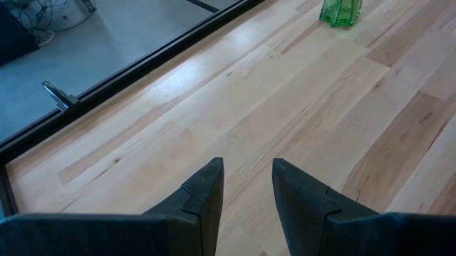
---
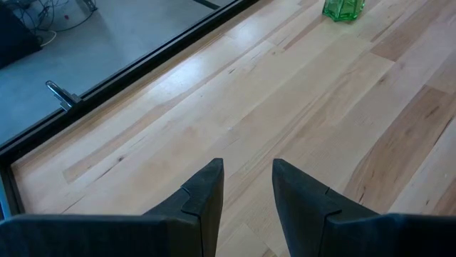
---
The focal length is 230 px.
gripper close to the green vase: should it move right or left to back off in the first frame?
left
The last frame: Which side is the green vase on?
right
